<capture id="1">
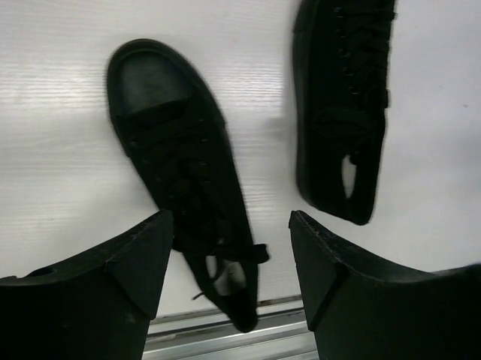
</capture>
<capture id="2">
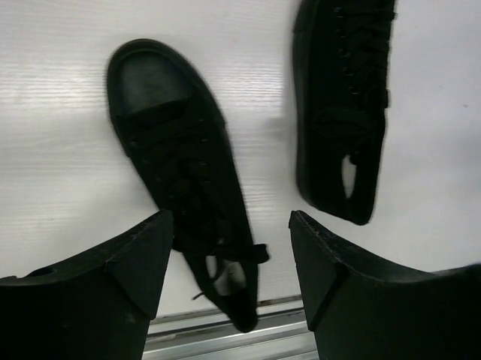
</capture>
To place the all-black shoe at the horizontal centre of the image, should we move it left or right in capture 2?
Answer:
Right
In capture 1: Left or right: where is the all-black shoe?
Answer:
Left
